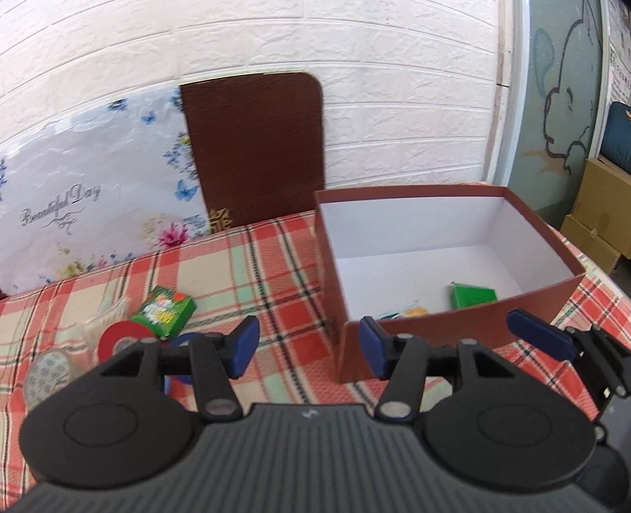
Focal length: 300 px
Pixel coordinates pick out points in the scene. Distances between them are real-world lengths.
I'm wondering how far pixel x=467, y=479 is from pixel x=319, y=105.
18.0 in

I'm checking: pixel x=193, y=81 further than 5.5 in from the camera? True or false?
true

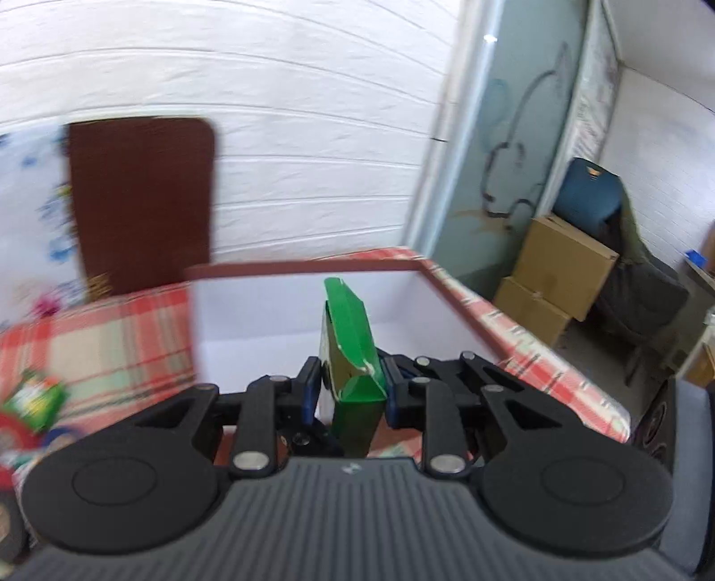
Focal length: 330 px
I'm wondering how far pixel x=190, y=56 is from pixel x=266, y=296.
12.7 in

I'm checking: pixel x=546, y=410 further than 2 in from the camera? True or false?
true

